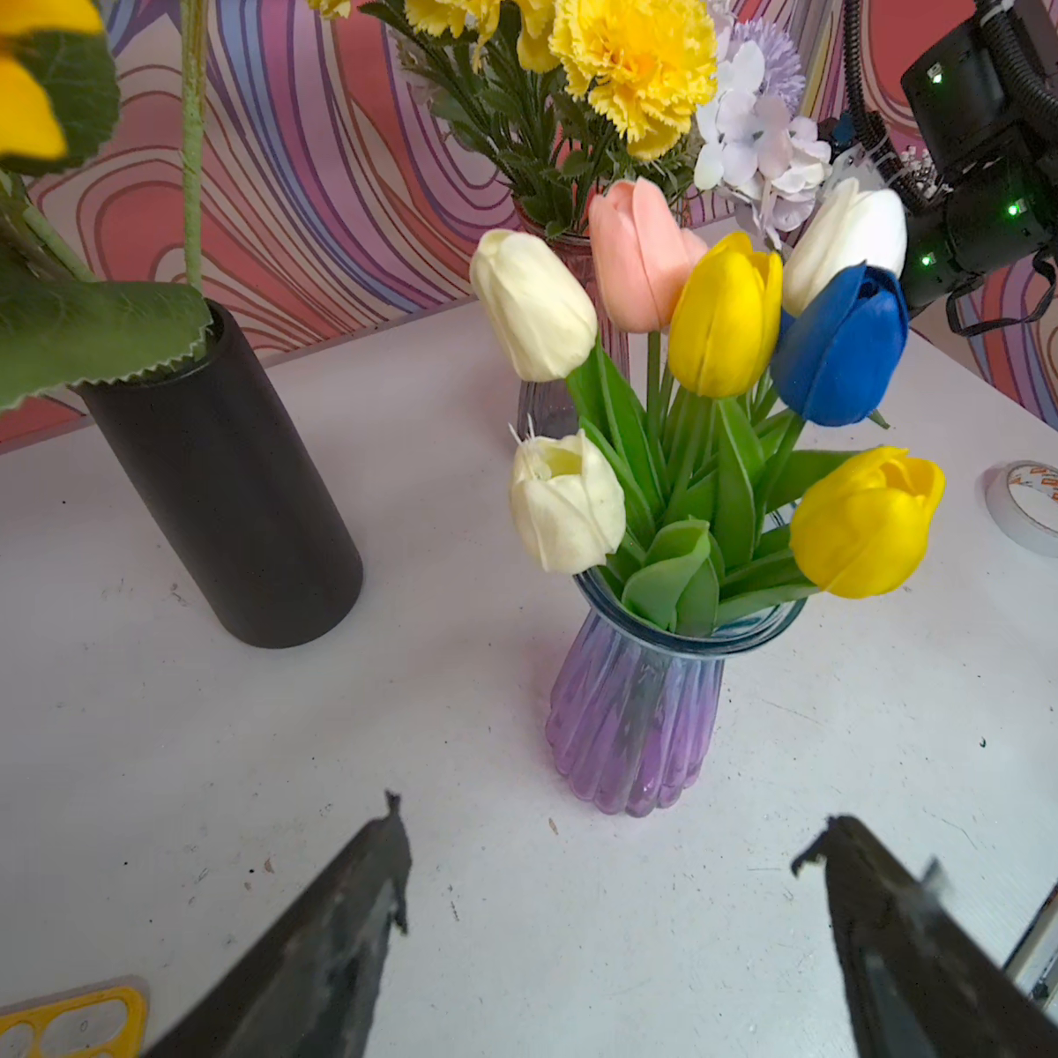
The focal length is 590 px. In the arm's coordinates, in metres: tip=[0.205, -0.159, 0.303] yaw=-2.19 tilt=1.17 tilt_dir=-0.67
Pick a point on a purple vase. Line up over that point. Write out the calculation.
Purple vase: at (629, 724)
Where the gripper would land: (543, 991)
Error right in the image ≈ 0.033 m
Error up in the image ≈ 0.095 m
Image right, in the arm's axes = (cos(yaw), sin(yaw)) = (cos(-2.19), sin(-2.19)) = (-0.580, -0.814)
Image up, in the arm's axes = (-sin(yaw), cos(yaw)) = (0.814, -0.580)
Move = error right × image right + error up × image up = 0.033 × (-0.580, -0.814) + 0.095 × (0.814, -0.580) = (0.058, -0.082) m
Target = tip + move = (0.205, -0.159) + (0.058, -0.082) = (0.263, -0.241) m
Distance to move = √(0.058² + (-0.082)²) = 0.100 m
Lined up to begin with (within 0.02 m)? 0.100 ≥ 0.02, so no
